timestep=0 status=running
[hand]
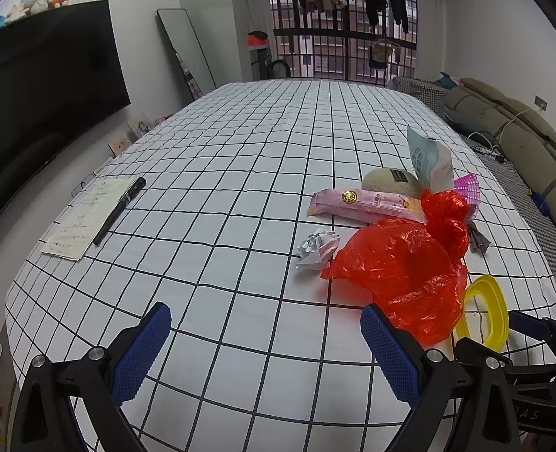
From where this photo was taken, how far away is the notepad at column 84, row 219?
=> Roughly 27.7 centimetres.
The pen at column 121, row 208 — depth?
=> Roughly 28.7 centimetres.
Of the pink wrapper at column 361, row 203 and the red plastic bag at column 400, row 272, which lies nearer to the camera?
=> The red plastic bag.
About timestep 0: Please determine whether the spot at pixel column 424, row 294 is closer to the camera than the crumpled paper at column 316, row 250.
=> Yes.
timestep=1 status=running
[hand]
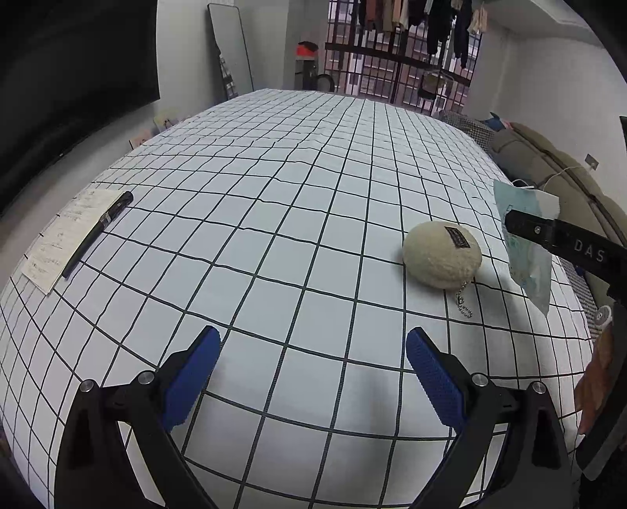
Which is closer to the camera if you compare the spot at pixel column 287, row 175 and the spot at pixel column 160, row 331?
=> The spot at pixel column 160, row 331.
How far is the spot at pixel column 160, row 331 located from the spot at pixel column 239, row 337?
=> Roughly 6.0 centimetres.
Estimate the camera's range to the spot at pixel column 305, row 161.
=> Roughly 31.1 centimetres.
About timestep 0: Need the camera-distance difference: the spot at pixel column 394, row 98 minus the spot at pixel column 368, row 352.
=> Roughly 54.0 centimetres.
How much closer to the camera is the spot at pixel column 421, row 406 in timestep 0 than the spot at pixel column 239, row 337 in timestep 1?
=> 10.5 centimetres.
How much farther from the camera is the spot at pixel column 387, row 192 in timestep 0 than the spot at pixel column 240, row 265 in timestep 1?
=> 4.7 centimetres.
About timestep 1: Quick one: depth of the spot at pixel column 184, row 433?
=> Roughly 9.8 centimetres.
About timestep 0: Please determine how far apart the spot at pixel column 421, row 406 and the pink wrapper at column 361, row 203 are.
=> Roughly 20.7 centimetres.
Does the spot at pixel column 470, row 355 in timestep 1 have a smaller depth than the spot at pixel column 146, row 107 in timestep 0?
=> Yes.
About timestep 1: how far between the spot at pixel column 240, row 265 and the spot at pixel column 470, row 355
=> Roughly 19.5 centimetres.
